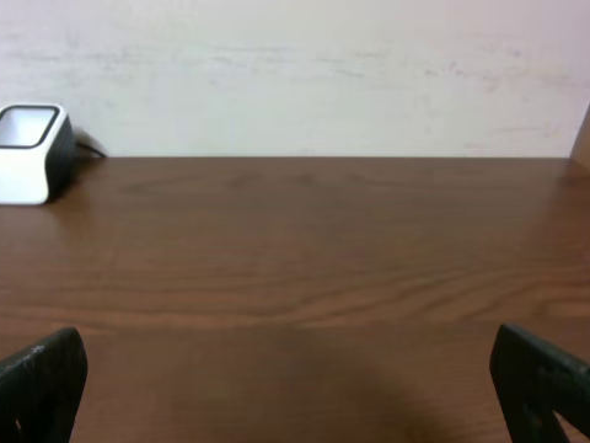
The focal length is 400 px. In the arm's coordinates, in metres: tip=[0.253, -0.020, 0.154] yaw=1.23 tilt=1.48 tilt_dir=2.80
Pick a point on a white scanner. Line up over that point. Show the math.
White scanner: at (16, 153)
Spot straight below the gripper: below the picture
Error right in the picture ~ -0.287 m
Error up in the picture ~ 0.334 m
Picture right, in the arm's axes = (cos(yaw), sin(yaw)) = (cos(1.23), sin(1.23)) = (0.334, 0.942)
Picture up, in the arm's axes = (-sin(yaw), cos(yaw)) = (-0.942, 0.334)
Move = error right * picture right + error up * picture up = -0.287 * (0.334, 0.942) + 0.334 * (-0.942, 0.334) = (-0.410, -0.159) m
New position = tip + move = (0.253, -0.020) + (-0.410, -0.159) = (-0.157, -0.179) m
Distance to move = sqrt((-0.410)**2 + (-0.159)**2) = 0.440 m
Lined up already (within 0.02 m)? 0.440 >= 0.02, so no
